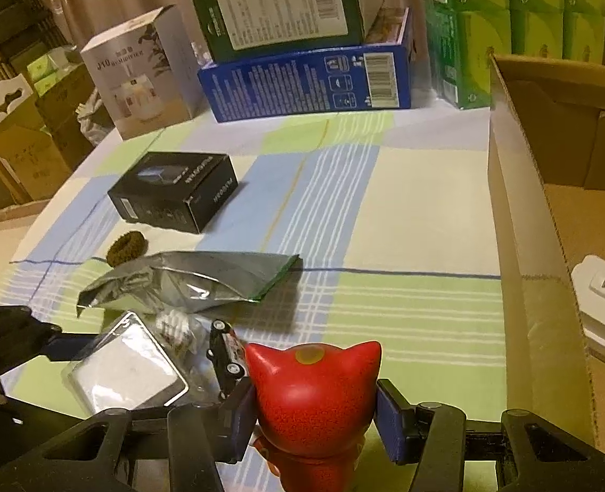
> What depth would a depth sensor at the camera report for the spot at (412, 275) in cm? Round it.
I'd say 30cm.
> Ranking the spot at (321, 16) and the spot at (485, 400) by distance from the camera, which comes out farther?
The spot at (321, 16), by depth.
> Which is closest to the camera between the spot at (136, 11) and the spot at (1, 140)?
Looks like the spot at (1, 140).
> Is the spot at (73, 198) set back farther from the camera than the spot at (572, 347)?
Yes.
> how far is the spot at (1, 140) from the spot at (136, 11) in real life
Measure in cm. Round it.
About 80cm.
